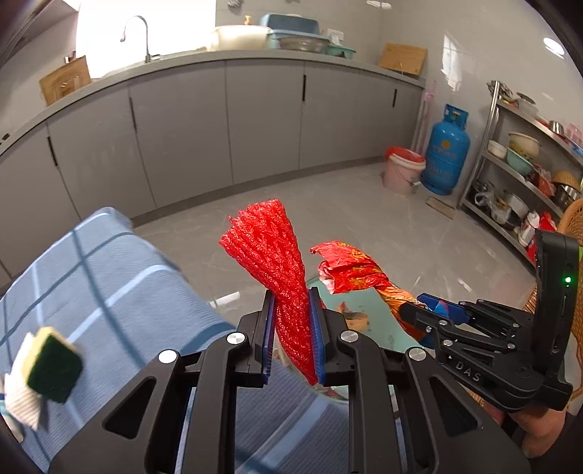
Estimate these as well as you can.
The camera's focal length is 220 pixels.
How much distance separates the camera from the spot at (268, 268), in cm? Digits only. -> 12.4
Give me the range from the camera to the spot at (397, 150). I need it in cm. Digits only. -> 125.0
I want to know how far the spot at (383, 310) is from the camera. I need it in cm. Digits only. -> 35.8
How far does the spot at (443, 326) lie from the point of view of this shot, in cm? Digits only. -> 12.5
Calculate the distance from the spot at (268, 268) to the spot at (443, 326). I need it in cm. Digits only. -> 13.2
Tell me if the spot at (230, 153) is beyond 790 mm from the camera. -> yes
